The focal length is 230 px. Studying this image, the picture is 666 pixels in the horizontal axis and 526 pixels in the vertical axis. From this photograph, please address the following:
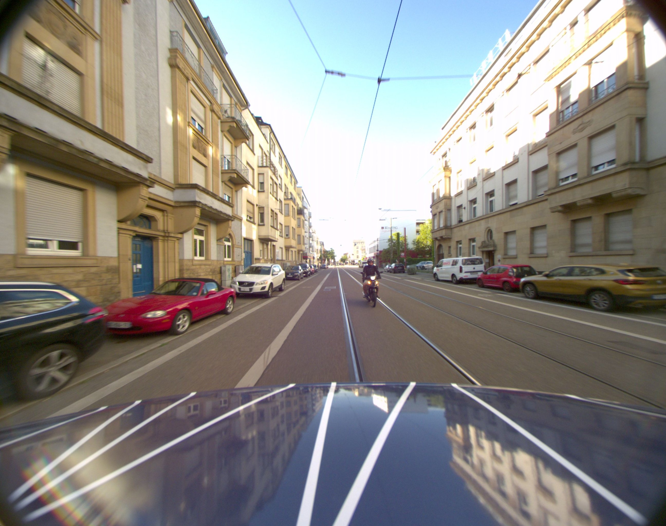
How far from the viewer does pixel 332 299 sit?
10.8 metres

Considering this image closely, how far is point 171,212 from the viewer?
1056cm

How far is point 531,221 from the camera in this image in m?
15.1

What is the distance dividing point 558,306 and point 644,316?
213 cm

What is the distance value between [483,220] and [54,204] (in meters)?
24.5

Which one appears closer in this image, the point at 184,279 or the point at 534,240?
the point at 184,279

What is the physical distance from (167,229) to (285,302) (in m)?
6.15

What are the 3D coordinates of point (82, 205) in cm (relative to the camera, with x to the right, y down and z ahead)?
(-721, -173, 671)

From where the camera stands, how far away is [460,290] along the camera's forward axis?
14091mm

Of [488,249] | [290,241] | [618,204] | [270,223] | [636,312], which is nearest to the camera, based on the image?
[636,312]

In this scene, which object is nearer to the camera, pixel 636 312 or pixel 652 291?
pixel 652 291

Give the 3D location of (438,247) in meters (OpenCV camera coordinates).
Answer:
(13.13, -2.28, 29.31)

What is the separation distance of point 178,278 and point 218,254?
13.3 ft

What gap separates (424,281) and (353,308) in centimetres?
1400

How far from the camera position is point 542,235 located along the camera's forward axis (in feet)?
47.9

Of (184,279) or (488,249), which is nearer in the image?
(184,279)

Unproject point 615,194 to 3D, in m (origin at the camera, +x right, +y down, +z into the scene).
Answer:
(11.91, -2.99, 9.90)

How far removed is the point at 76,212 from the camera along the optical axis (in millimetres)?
6674

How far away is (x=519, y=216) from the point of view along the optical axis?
16.0 m

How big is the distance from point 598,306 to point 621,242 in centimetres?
572

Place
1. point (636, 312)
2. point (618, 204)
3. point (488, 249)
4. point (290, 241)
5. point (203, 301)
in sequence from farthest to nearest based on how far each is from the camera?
point (290, 241) → point (488, 249) → point (618, 204) → point (636, 312) → point (203, 301)

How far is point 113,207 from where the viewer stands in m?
7.53

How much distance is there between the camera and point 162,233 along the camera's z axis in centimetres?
1014
